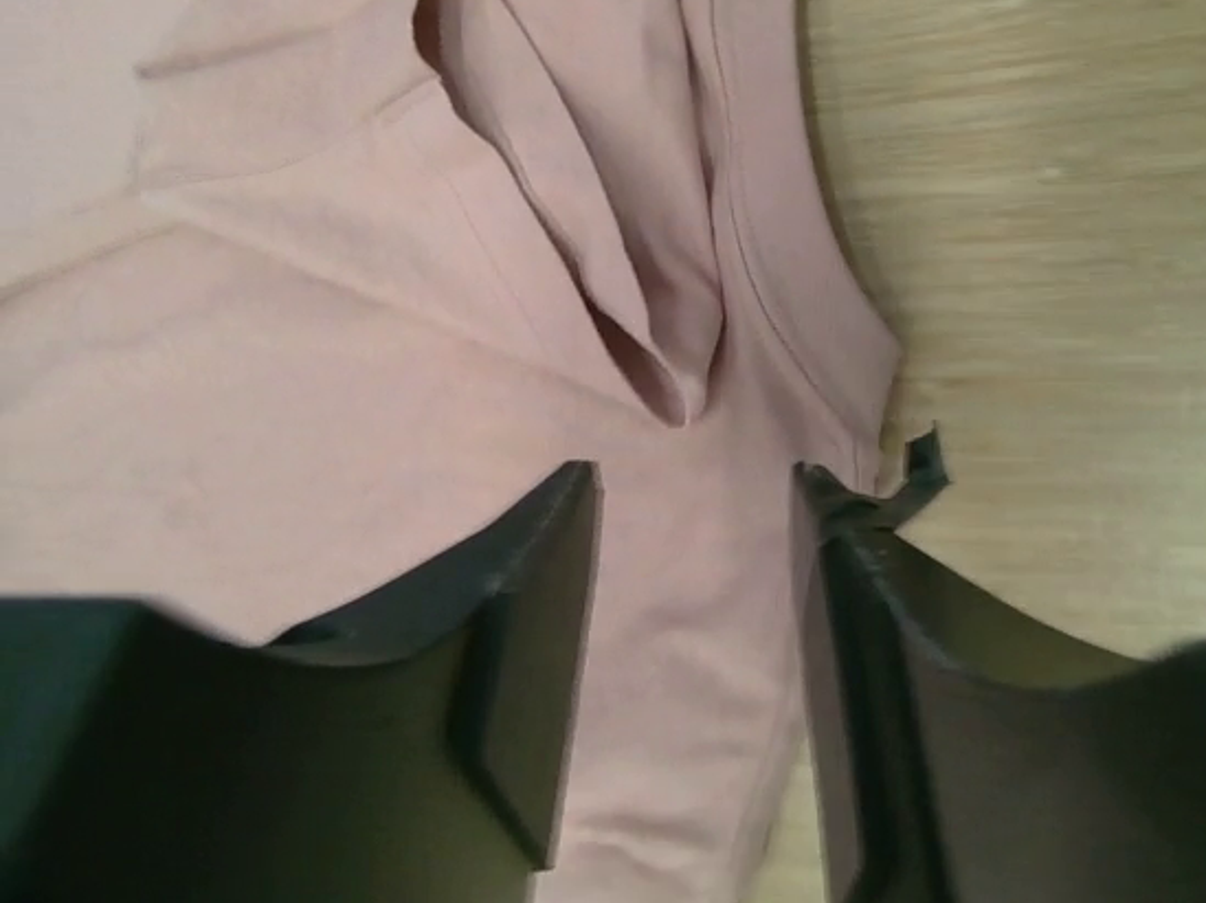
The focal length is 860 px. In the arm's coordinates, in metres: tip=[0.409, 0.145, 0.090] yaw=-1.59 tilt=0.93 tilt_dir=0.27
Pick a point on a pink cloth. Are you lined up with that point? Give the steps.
Pink cloth: pixel (335, 284)
Spot straight below the gripper: (800, 456)
Gap right in the image ≈ -0.148 m
Gap up in the image ≈ 0.048 m
Image right, in the arm's axes = (cos(yaw), sin(yaw)) = (cos(-1.59), sin(-1.59)) = (-0.019, -1.000)
Image up, in the arm's axes = (-sin(yaw), cos(yaw)) = (1.000, -0.019)
Move = gap right × image right + gap up × image up = -0.148 × (-0.019, -1.000) + 0.048 × (1.000, -0.019) = (0.051, 0.147) m
Goal = tip + move = (0.409, 0.145) + (0.051, 0.147) = (0.460, 0.292) m
Distance to move = √(0.051² + 0.147²) = 0.156 m
Lined up (within 0.02 m)? 0.156 ≥ 0.02, so no
